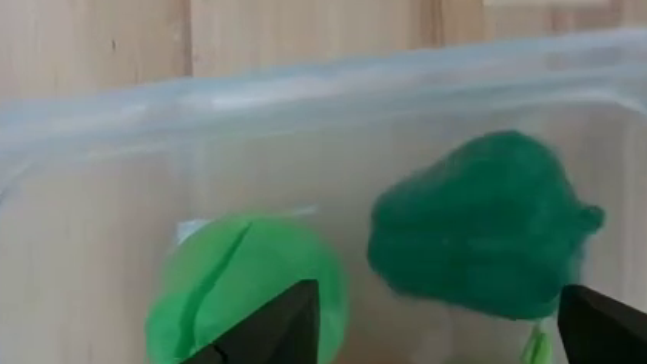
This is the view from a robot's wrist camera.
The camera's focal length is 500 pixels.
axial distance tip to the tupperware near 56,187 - 5.3 cm
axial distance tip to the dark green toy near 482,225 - 1.7 cm
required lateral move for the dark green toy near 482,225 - right
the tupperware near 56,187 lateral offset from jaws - left 11.5 cm
